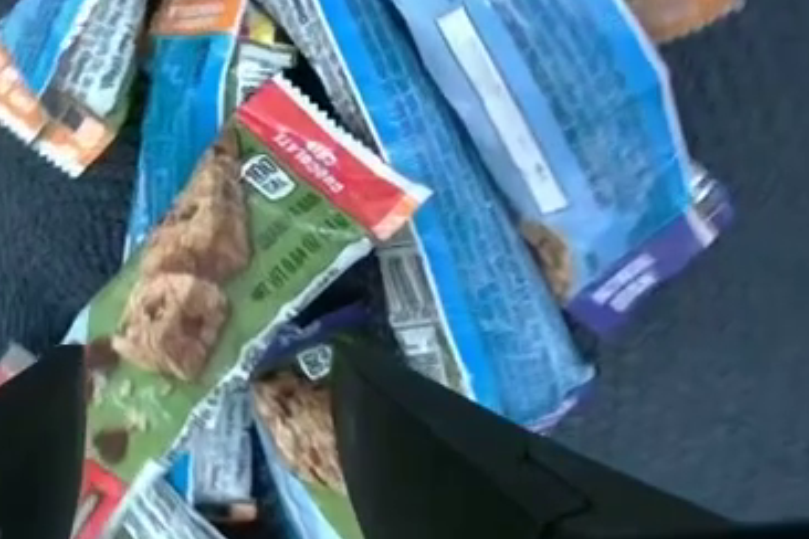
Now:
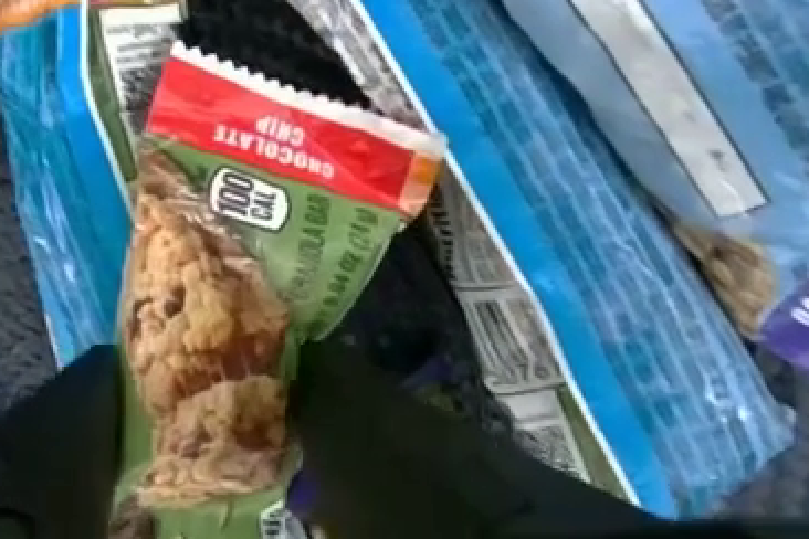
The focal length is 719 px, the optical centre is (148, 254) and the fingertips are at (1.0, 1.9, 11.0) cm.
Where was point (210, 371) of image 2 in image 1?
[186, 265]
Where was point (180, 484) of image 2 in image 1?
[142, 345]
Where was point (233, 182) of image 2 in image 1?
[264, 164]
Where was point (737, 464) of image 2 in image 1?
[544, 389]
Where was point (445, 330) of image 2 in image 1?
[369, 288]
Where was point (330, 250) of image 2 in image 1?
[300, 230]
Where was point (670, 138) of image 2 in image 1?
[513, 154]
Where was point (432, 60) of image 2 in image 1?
[376, 85]
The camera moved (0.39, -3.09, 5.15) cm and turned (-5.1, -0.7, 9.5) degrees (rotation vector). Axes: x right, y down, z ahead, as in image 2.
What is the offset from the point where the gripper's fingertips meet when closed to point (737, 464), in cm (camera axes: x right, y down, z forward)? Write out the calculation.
Same point in image 1: (544, 389)
Lens distortion: small
Corrected for the turn = (544, 389) rotated by (5.1, 0.7, -9.5) degrees = (564, 257)
Disparity in y = 257 - 464 = -207 px
Pixels from centre = 257 - 254 = 3 px
Depth = (focal length * move down - pixels from centre * move ahead) / disparity = (719 * (-3.09) - 3 * 5.15) / (-207) = (-2221.71 - 15.45) / (-207) = -2237.16 / (-207) = 10.8 cm
Right of the camera ~ 9.0 cm
Down from the camera ~ 3.2 cm
From the fingertips = (right, down, depth) - fingertips = (9.0, 3.2, 10.8) - (1.0, 1.9, 11.0) = (8.0, 1.3, -0.2) cm
Between the fingers? no
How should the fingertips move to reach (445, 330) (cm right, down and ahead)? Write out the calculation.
Same point in image 1: (369, 288)
Lens distortion: small
Corrected for the turn = (369, 288) rotated by (5.1, 0.7, -9.5) degrees = (376, 186)
Disparity in y = 186 - 330 = -144 px
Pixels from centre = 186 - 254 = -68 px
Depth = (focal length * move down - pixels from centre * move ahead) / disparity = (719 * (-3.09) - (-68) * 5.15) / (-144) = (-2221.71 - (-350.2)) / (-144) = -1871.51 / (-144) = 13.0 cm
Right of the camera = (x - centre x) * depth / focal length = (445 - 148) * 13.0 / 719 = 5.4 cm
Down from the camera = (y - centre y) * depth / focal length = (330 - 254) * 13.0 / 719 = 1.4 cm
From the fingertips = (right, down, depth) - fingertips = (5.4, 1.4, 13.0) - (1.0, 1.9, 11.0) = (4.4, -0.5, 2.0) cm
Between the fingers? no
